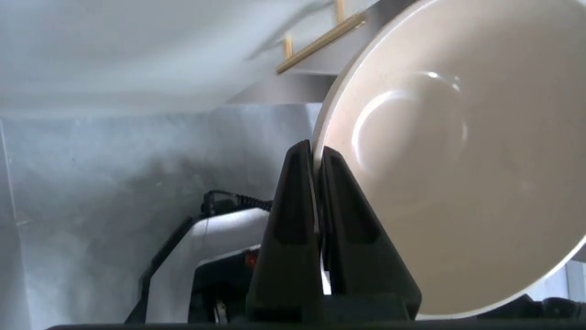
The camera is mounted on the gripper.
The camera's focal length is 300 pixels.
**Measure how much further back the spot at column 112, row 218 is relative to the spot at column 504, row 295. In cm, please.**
59.9 cm

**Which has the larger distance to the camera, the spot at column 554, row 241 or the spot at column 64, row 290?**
the spot at column 64, row 290

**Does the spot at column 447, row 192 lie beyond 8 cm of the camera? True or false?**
true

